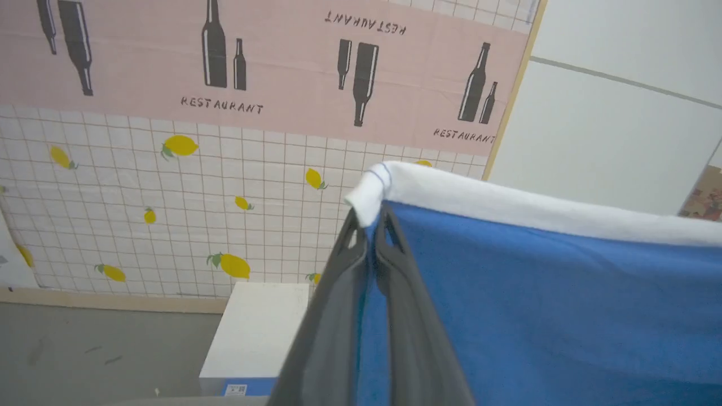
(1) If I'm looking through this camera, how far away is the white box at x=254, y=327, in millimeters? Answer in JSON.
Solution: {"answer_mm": 689}
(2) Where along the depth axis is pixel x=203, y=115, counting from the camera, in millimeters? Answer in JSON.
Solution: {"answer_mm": 597}
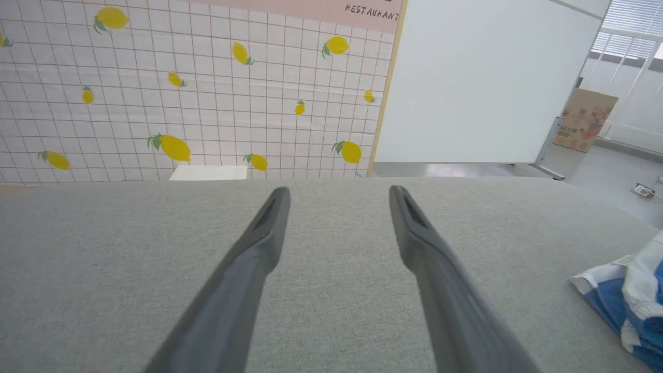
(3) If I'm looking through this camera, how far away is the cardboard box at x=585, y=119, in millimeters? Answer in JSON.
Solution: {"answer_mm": 2053}
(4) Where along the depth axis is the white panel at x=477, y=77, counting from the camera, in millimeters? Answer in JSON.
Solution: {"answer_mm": 1107}
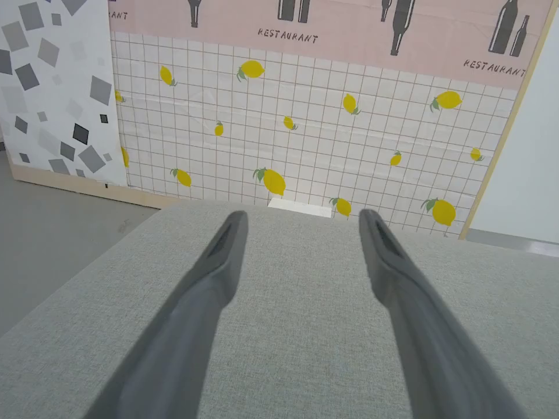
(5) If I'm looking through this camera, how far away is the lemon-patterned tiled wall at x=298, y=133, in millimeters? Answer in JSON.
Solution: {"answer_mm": 892}
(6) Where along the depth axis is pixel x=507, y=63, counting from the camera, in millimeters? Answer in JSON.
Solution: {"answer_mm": 709}
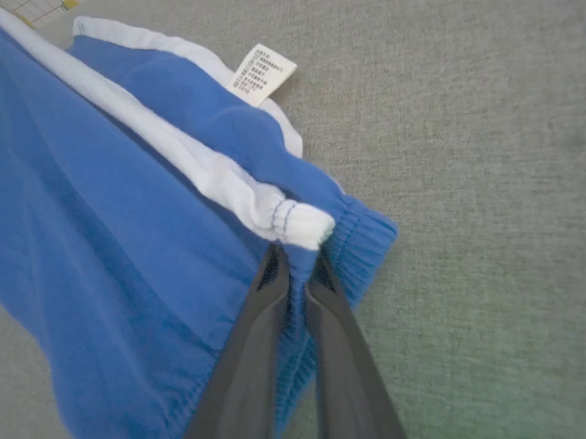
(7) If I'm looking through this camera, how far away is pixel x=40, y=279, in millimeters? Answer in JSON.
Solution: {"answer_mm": 144}
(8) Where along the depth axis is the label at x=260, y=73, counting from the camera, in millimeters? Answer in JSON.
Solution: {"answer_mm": 135}
